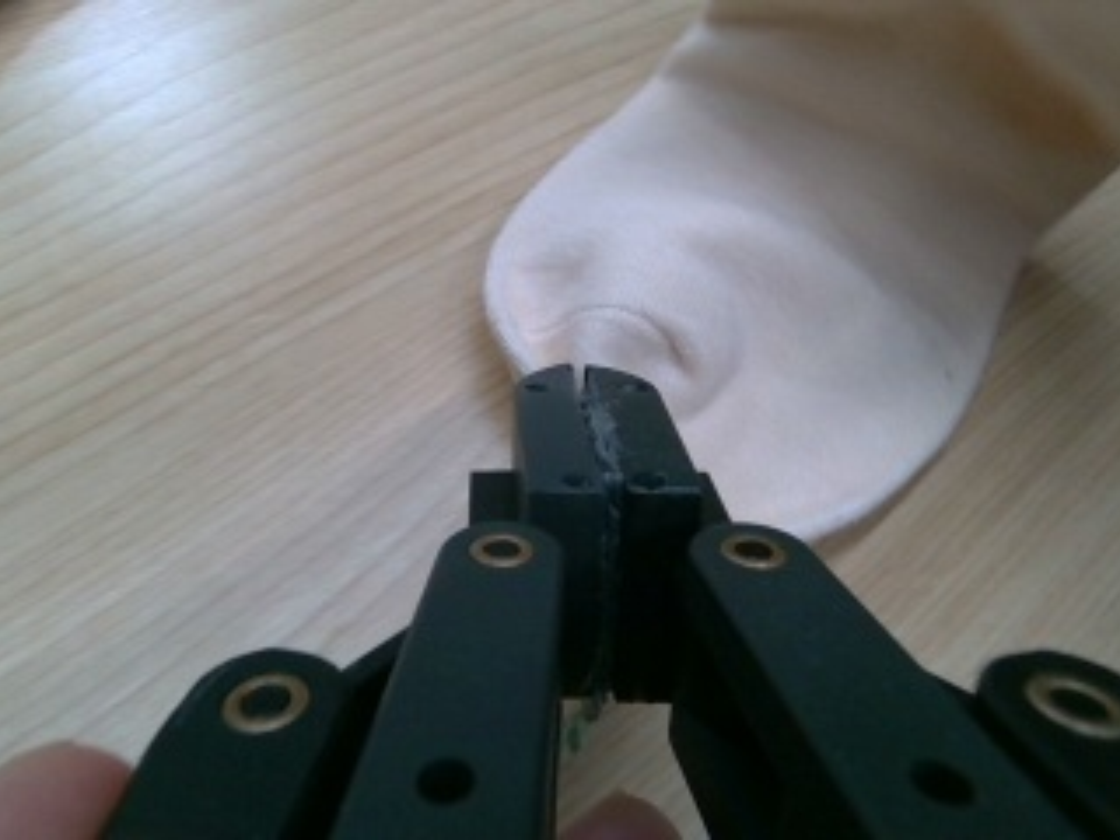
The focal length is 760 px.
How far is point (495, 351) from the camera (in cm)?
12.0
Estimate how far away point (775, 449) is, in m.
0.109
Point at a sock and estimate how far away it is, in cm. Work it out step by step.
Location: (764, 250)
Endpoints: (625, 107), (985, 355)
Span in the image = √((985 - 625)² + (355 - 107)²) = 437 px
True span ≈ 8.1 cm
Distance from the camera = focal length · true span / span in the image = 760 · 8.1 / 437 = 14.1 cm
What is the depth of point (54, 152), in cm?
13.4
